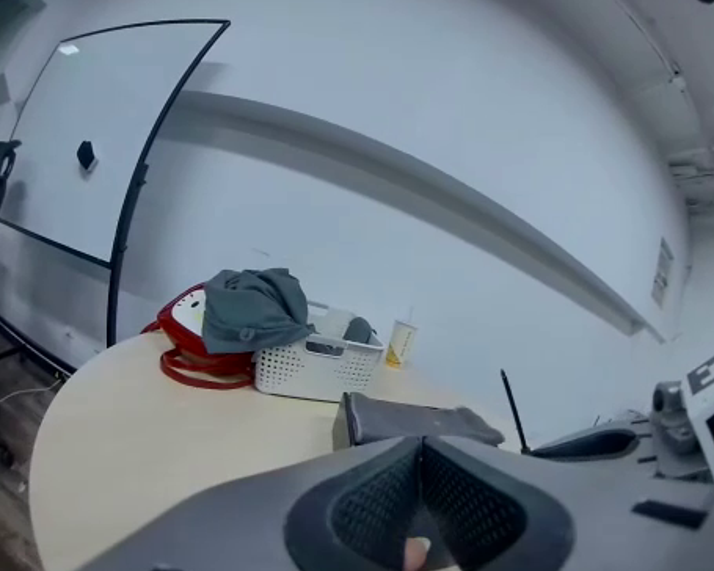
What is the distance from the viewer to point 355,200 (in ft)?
3.092

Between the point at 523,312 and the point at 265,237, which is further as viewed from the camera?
the point at 523,312

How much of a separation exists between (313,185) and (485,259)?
814 millimetres

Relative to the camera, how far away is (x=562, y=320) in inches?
41.44

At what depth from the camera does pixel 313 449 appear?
31.5 cm

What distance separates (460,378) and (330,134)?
3.979 ft

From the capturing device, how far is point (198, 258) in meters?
0.915

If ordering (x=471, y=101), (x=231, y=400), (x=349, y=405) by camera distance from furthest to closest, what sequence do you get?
(x=471, y=101) → (x=231, y=400) → (x=349, y=405)

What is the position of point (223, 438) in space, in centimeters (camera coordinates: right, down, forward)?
(-20.1, 20.6, 28.8)

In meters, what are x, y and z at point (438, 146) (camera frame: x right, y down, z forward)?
(0.279, -0.531, 0.801)

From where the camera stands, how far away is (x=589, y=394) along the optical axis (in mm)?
1129

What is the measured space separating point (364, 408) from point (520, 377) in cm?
121.0

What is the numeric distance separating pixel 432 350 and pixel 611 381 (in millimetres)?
1814

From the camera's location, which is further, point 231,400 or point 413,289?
point 413,289

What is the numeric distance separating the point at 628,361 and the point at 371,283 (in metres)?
2.396

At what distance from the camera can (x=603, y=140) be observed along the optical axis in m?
0.844

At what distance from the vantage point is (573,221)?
0.861 meters

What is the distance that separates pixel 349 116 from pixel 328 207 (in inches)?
13.39

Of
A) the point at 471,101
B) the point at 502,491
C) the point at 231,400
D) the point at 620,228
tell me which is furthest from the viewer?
the point at 620,228

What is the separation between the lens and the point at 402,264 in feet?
3.193

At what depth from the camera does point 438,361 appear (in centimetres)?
101.4

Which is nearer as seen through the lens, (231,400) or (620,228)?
(231,400)

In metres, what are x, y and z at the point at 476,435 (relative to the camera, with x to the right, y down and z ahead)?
(0.176, 0.233, 0.289)
